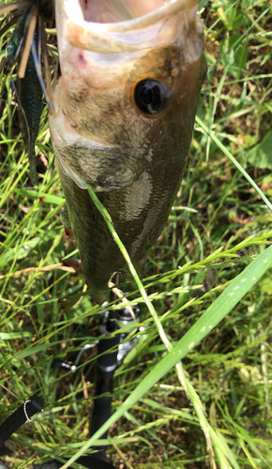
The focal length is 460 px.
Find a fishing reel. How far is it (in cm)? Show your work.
Pixel: (120, 339)
Edge pixels: (65, 370), (140, 315)
Apparent span = sqrt((140 - 65)^2 + (370 - 315)^2) = 93 px
True span: about 10.5 cm
Distance = focal length * true span / apparent span = 460 * 10.5 / 93 = 51.9 cm
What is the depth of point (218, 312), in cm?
28.4
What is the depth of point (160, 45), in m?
0.260
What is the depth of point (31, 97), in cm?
28.0
